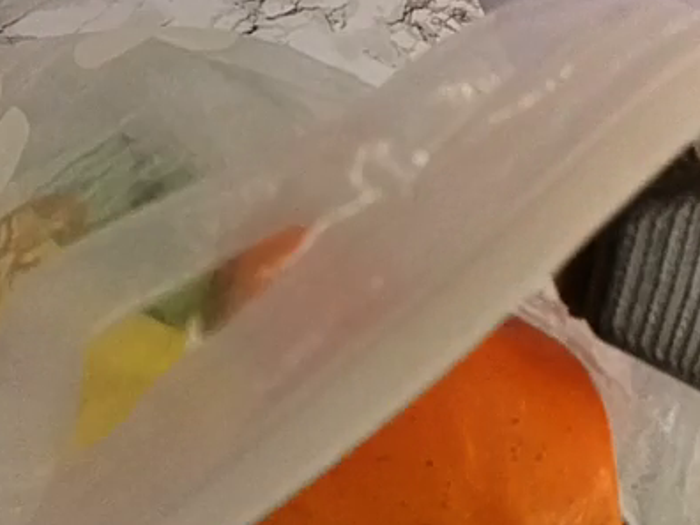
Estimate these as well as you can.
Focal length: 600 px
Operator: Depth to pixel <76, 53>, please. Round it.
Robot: 27 cm
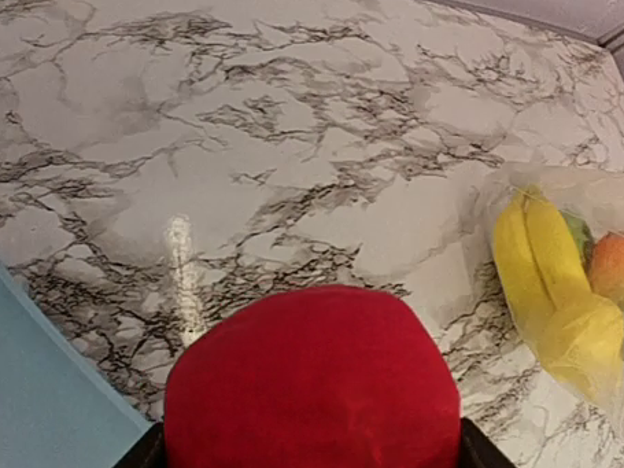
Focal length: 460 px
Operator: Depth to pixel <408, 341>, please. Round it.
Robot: 9 cm
